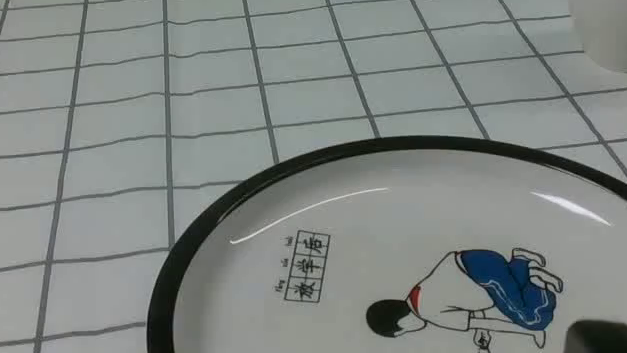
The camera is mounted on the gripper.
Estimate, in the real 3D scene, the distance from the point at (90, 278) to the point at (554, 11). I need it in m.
0.299m
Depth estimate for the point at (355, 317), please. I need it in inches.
12.1in
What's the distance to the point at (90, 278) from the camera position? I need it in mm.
335mm
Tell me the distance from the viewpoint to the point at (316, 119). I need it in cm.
41.9cm
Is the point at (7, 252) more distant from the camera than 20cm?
yes
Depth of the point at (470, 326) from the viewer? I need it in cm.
30.3cm
